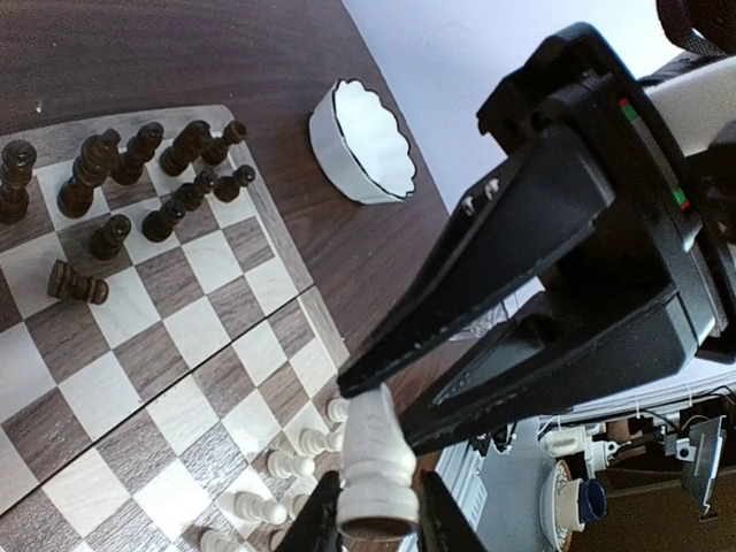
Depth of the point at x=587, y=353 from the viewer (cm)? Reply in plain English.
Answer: Close to 7.7 cm.
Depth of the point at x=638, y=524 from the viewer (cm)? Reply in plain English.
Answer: Close to 191.4 cm.
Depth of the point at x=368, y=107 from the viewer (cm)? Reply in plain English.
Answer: Close to 40.4 cm.
